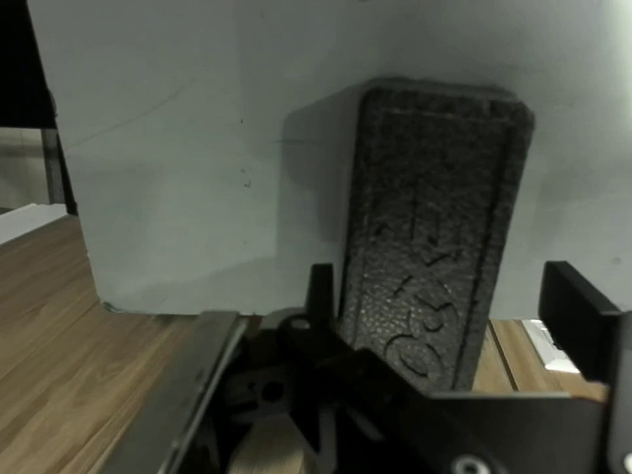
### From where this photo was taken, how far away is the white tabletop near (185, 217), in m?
Close to 0.192 meters.

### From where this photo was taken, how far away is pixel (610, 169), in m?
Close to 0.159 meters.

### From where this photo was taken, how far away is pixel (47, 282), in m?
Close to 0.875 meters.

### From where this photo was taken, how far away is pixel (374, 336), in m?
Close to 0.162 meters.

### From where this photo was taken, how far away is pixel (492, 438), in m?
Close to 0.082 meters.

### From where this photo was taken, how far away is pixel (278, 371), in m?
Close to 0.116 meters.

